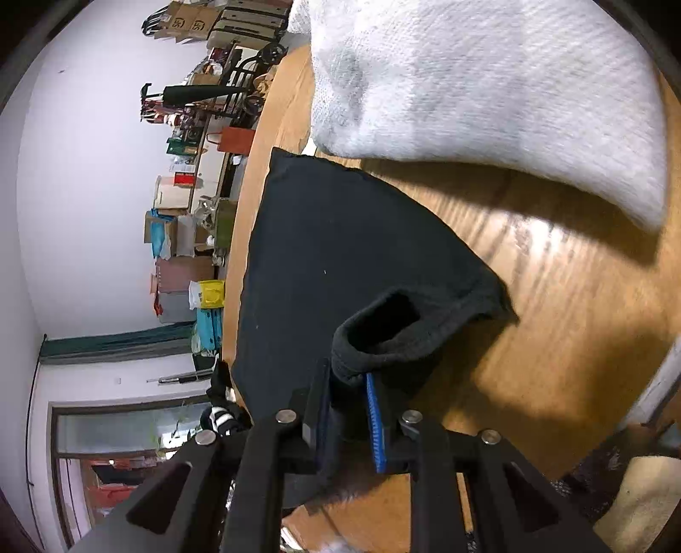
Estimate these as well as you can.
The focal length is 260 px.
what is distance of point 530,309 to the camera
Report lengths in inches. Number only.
4
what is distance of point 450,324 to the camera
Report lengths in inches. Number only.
4
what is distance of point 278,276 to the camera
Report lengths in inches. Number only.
13
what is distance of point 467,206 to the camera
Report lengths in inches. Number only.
5
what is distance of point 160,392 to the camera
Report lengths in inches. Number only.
82
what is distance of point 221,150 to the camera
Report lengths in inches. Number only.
62
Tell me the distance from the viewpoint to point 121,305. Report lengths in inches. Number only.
83
